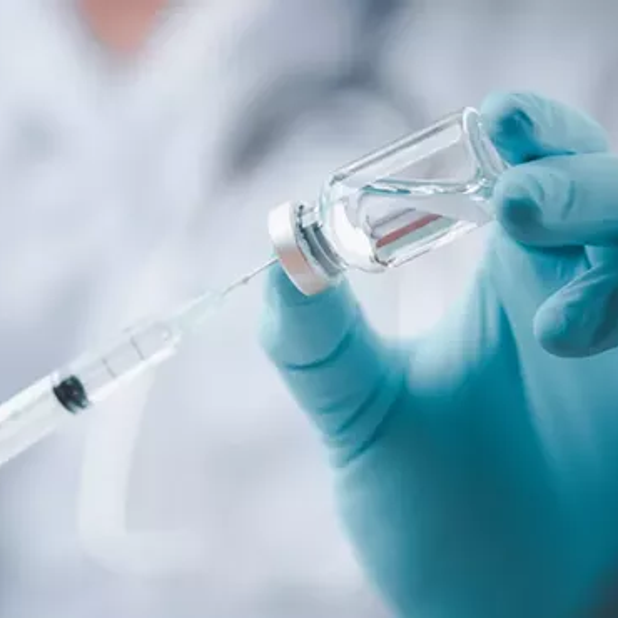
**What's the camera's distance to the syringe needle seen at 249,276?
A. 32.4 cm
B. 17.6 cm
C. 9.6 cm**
A.

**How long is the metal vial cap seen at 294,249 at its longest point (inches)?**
0.8 in

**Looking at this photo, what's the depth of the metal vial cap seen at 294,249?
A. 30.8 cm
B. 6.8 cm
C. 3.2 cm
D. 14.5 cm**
A.

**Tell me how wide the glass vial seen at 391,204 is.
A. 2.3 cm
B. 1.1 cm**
A.

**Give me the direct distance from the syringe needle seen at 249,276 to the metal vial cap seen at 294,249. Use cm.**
1.9 cm

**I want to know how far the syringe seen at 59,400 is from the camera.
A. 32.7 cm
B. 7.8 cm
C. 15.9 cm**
A.

